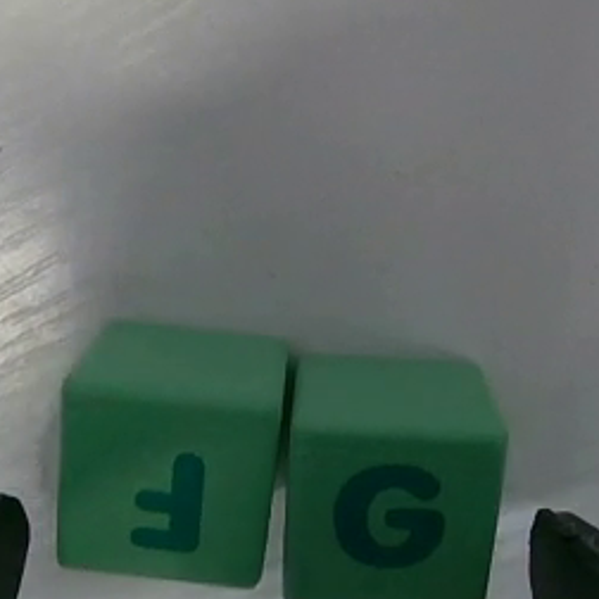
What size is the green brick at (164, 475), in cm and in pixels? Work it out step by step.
Real span ≈ 3.9 cm
Edges: (153, 576), (181, 328)
Span in pixels = sqrt((181 - 153)^2 + (576 - 328)^2) = 250 px
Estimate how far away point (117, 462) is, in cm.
12.4
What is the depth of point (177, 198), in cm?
14.3
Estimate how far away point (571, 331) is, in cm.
14.9
